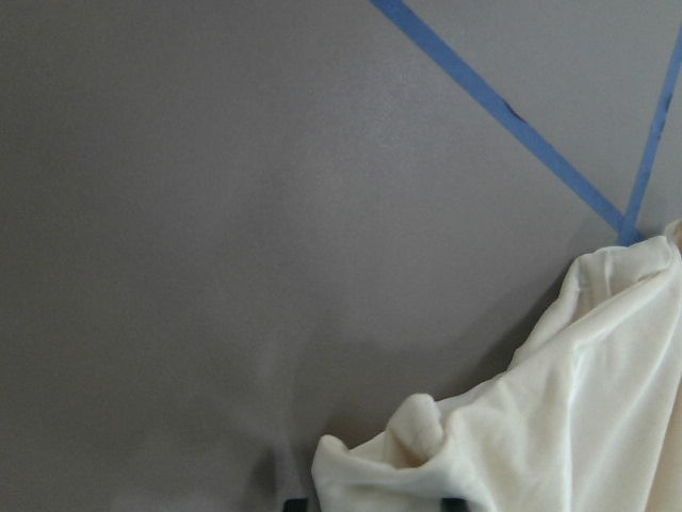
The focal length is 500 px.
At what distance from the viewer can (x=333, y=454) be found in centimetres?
15.5

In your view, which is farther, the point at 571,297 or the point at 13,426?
the point at 571,297

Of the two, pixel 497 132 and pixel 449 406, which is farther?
pixel 497 132

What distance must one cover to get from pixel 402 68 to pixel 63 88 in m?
0.11

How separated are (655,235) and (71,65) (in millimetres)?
276

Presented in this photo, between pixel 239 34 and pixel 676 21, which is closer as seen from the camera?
pixel 239 34

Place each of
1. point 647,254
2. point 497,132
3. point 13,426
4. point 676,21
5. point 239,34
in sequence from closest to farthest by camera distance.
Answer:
point 13,426
point 239,34
point 497,132
point 647,254
point 676,21

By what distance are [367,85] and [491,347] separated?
0.12 m

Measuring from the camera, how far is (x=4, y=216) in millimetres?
127

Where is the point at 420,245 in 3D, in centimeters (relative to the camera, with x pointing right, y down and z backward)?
(3.0, -0.5, -18.7)

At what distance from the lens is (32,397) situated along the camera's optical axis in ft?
0.42

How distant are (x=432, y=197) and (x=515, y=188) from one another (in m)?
0.05

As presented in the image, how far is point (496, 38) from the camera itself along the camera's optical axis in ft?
0.68

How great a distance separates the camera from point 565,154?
22.8 centimetres

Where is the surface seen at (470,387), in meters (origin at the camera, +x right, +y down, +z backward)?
(0.052, 0.052, -0.201)

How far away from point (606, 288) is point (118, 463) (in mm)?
206

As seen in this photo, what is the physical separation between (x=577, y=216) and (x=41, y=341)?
0.719 feet

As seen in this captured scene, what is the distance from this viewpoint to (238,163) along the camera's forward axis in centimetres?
15.6

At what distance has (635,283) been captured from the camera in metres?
0.23

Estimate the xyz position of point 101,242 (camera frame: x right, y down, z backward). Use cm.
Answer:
(-6.7, -0.5, -13.7)

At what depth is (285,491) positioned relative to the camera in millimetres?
163

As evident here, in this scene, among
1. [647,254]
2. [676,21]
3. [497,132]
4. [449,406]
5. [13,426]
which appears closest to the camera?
[13,426]

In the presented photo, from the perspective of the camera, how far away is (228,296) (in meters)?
0.15
